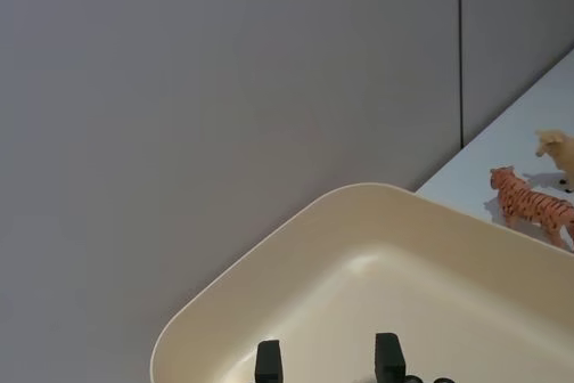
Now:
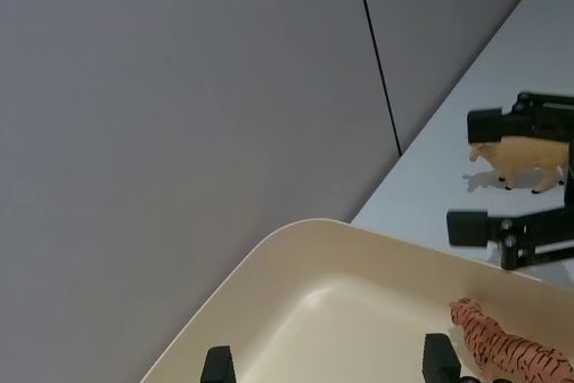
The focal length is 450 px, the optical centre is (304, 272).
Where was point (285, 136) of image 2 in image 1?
[360, 99]
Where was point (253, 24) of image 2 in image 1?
out of view
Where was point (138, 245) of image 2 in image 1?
[210, 170]
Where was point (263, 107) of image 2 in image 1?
[346, 65]
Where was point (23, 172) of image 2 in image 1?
[128, 69]
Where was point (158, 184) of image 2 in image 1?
[240, 114]
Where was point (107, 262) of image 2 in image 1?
[181, 179]
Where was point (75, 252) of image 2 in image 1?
[156, 160]
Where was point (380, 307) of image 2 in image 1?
[424, 282]
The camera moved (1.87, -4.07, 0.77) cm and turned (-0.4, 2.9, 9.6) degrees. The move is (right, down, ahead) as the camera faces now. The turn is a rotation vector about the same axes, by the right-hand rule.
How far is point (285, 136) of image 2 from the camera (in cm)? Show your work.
Match in image 1: (360, 99)
Lens distortion: small
Corrected for the turn = (360, 99) rotated by (0.4, -2.9, -9.6) degrees = (307, 91)
Parallax in y = 91 − 136 = -45 px
Pixels from centre = 91 − 272 = -181 px
Depth = (focal length × move down − pixels from centre × move ahead) ÷ parallax = (450 × (-4.07) − (-181) × 0.77) ÷ (-45) = (-1831.5 − (-139.37)) ÷ (-45) = -1692.13 ÷ (-45) = 37.6 cm
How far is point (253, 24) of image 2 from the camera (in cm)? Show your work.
Match in image 1: out of view, so can't triangulate
Depth ≈ 30.4 cm
